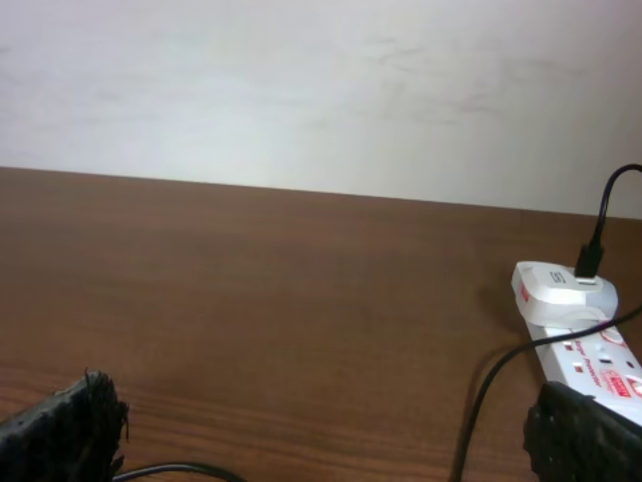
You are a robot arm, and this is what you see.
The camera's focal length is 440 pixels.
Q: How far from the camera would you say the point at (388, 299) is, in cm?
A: That's 41.4 cm.
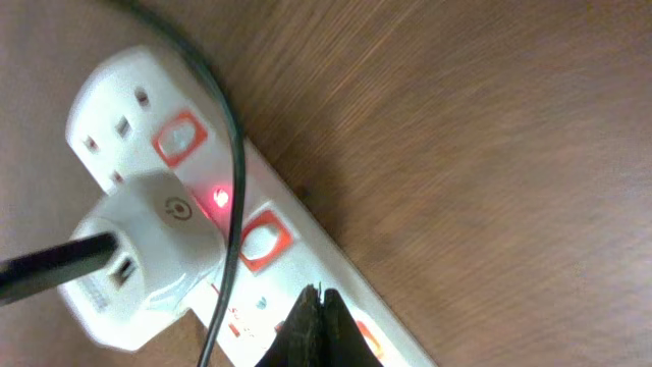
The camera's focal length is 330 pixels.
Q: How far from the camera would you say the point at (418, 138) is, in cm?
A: That's 12.8 cm.
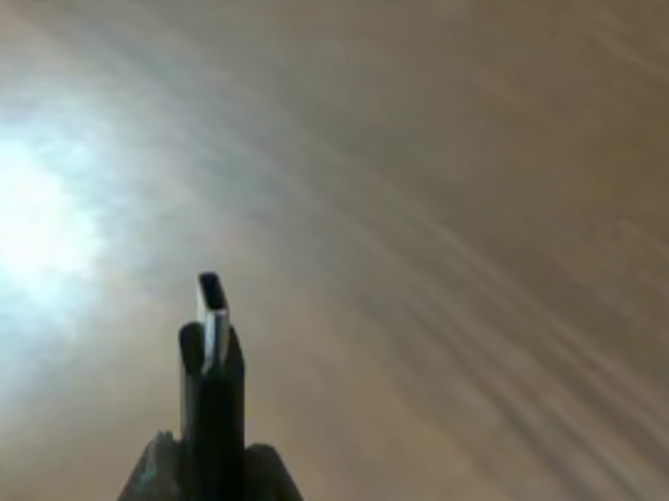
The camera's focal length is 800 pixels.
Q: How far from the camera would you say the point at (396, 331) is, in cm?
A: That's 25.4 cm.
